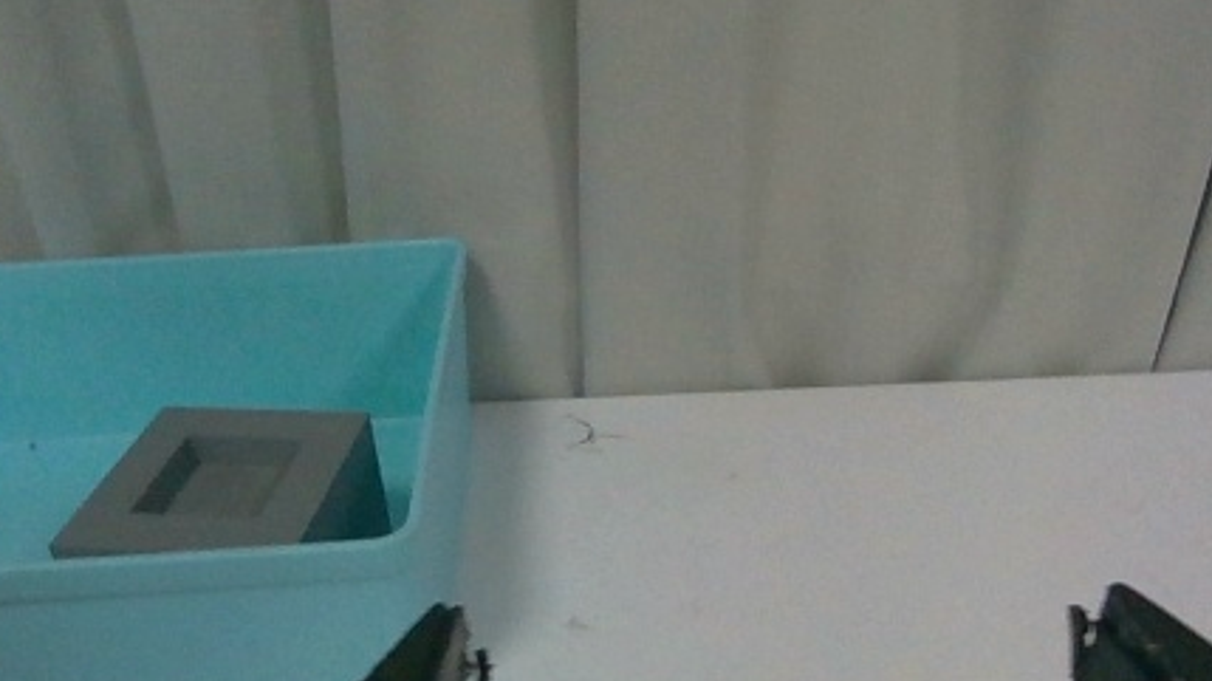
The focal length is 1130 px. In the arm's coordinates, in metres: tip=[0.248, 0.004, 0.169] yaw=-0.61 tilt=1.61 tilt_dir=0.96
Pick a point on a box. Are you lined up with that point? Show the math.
Box: pixel (156, 634)
Spot straight below the gripper: below the picture
Error right in the picture ≈ -0.174 m
Error up in the picture ≈ 0.210 m
Picture right, in the arm's axes = (cos(yaw), sin(yaw)) = (cos(-0.61), sin(-0.61)) = (0.820, -0.573)
Picture up, in the arm's axes = (-sin(yaw), cos(yaw)) = (0.573, 0.820)
Move = error right · picture right + error up · picture up = -0.174 · (0.820, -0.573) + 0.210 · (0.573, 0.820) = (-0.022, 0.272) m
New position = tip + move = (0.248, 0.004) + (-0.022, 0.272) = (0.226, 0.276) m
Distance to move = √((-0.022)² + 0.272²) = 0.273 m
Lined up (within 0.02 m)? 0.273 ≥ 0.02, so no
